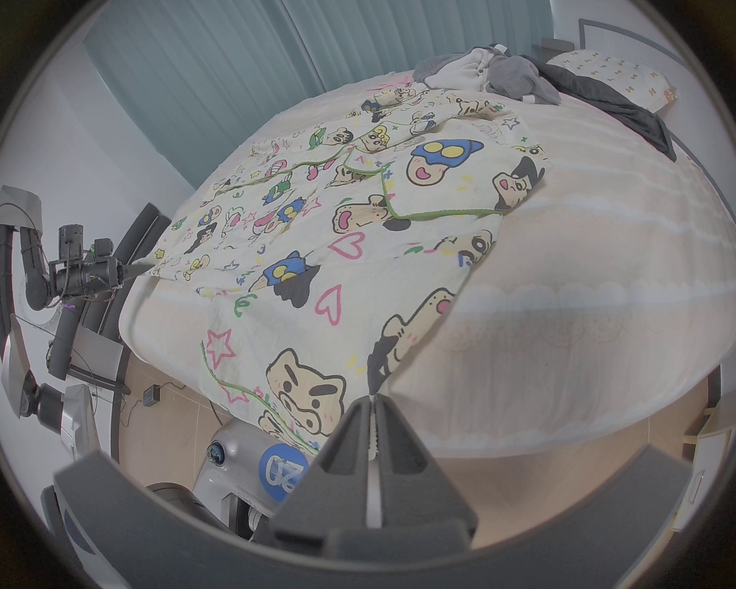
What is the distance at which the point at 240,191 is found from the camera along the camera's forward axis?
10.57 inches

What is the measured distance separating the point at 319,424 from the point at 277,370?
3.9 cm

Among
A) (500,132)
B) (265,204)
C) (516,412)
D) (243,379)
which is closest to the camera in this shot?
(516,412)

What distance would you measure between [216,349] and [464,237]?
180 mm

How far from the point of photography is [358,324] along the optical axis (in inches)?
3.83

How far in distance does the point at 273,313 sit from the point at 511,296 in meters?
0.135

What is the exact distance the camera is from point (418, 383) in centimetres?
9.1

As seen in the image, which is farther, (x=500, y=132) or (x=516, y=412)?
(x=500, y=132)

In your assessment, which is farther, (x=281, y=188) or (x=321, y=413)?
(x=281, y=188)

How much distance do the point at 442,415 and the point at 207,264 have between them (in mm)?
274

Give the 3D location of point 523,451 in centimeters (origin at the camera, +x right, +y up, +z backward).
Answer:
(7.7, -7.7, -6.6)

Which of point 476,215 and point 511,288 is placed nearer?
point 511,288

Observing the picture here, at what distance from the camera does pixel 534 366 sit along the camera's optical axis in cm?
7.3

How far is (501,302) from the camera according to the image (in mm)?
89

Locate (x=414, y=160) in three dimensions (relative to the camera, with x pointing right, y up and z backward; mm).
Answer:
(35, 100, -129)

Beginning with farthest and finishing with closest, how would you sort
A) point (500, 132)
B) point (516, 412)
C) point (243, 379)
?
1. point (500, 132)
2. point (243, 379)
3. point (516, 412)

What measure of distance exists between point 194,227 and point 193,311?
24.4 cm

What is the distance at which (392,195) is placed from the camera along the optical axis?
5.17 inches

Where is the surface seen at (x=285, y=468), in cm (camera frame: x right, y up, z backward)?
(-12.0, -25.2, -21.7)

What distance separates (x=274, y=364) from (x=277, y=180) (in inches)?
9.83

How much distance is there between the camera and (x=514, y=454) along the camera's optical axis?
0.068 meters

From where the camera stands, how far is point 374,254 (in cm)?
11.2

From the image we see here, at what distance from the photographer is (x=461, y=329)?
0.297 ft
